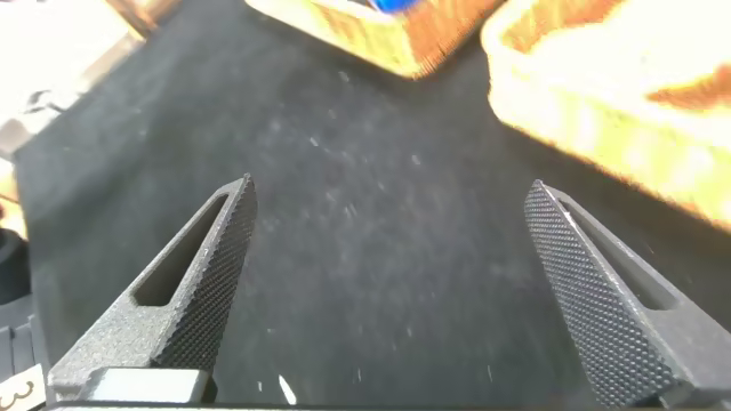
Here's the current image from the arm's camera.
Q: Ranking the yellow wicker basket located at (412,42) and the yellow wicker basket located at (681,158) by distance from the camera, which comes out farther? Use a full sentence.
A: In terms of distance to the camera, between the yellow wicker basket located at (412,42) and the yellow wicker basket located at (681,158) the larger belongs to the yellow wicker basket located at (412,42).
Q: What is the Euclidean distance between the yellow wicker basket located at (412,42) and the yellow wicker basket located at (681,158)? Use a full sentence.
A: The straight-line distance between the yellow wicker basket located at (412,42) and the yellow wicker basket located at (681,158) is 23.1 centimeters.
